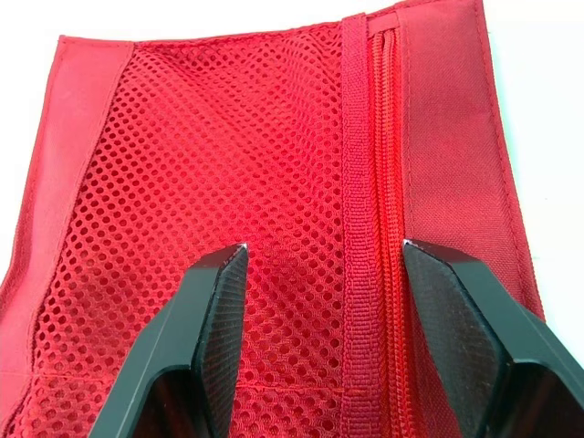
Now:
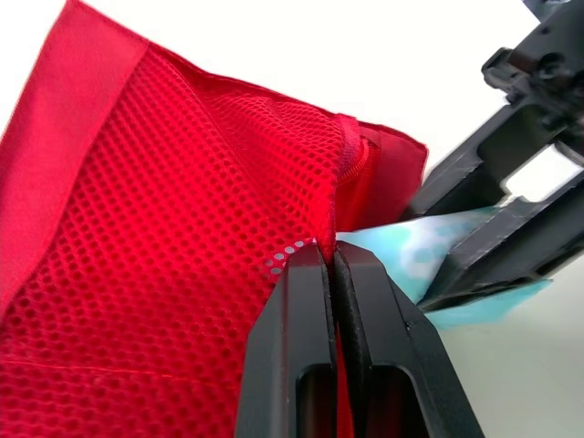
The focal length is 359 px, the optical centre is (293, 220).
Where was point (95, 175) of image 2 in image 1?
moved
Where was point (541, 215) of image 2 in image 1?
out of view
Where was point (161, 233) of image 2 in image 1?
moved
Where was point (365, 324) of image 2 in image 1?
on the gripper
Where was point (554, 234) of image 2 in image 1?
out of view
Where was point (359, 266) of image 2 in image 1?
on the gripper
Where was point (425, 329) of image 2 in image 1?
on the gripper
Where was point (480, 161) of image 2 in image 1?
out of view
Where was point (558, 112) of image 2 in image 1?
out of view
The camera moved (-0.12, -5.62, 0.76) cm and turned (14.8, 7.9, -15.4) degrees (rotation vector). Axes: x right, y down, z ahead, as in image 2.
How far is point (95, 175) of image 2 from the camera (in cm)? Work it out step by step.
In image 1: it moved, so can't triangulate
Depth by eye: about 12.5 cm
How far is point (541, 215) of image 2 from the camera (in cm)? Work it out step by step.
In image 1: out of view, so can't triangulate
Depth by eye: about 9.7 cm
